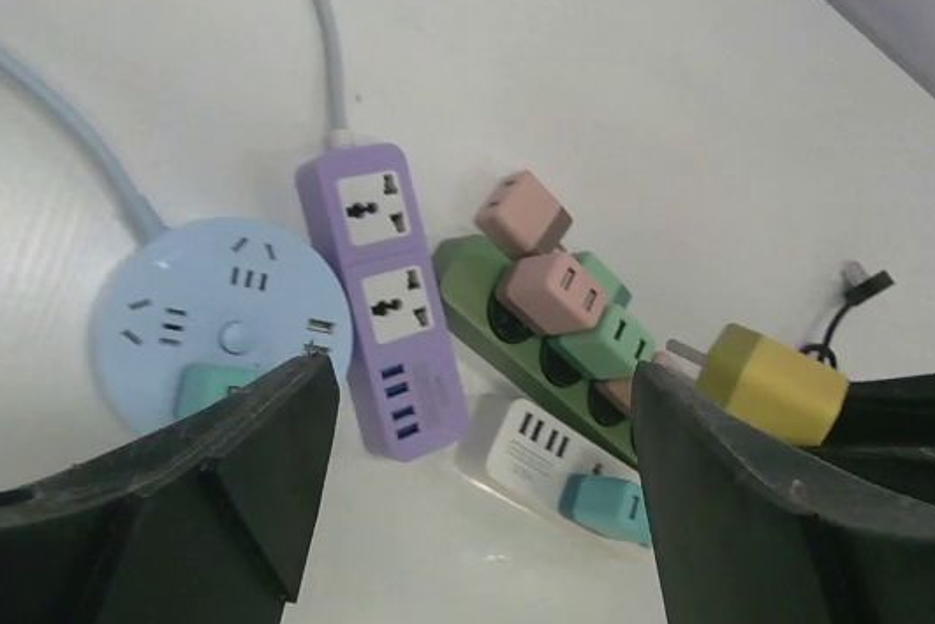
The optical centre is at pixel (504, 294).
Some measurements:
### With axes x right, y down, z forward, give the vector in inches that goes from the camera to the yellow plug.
(3.3, 1.1, 8.9)

